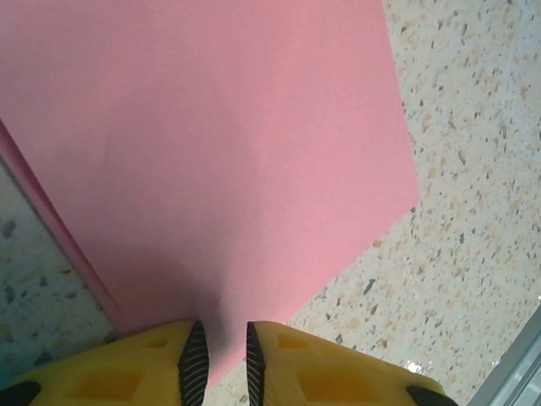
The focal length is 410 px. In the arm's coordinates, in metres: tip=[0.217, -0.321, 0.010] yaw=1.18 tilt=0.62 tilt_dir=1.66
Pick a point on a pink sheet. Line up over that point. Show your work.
Pink sheet: at (193, 93)
Where the gripper would land: (213, 333)
Offset right in the picture ~ -0.005 m
Offset up in the picture ~ 0.054 m
Picture right, in the arm's axes = (cos(yaw), sin(yaw)) = (cos(1.18), sin(1.18)) = (0.381, 0.925)
Picture up, in the arm's axes = (-sin(yaw), cos(yaw)) = (-0.925, 0.381)
Move = offset right * picture right + offset up * picture up = -0.005 * (0.381, 0.925) + 0.054 * (-0.925, 0.381) = (-0.052, 0.016) m
Goal = tip + move = (0.217, -0.321) + (-0.052, 0.016) = (0.165, -0.305) m
Length of the move = sqrt((-0.052)**2 + 0.016**2) = 0.054 m
Lined up before moving (within 0.02 m)? 0.054 >= 0.02, so no
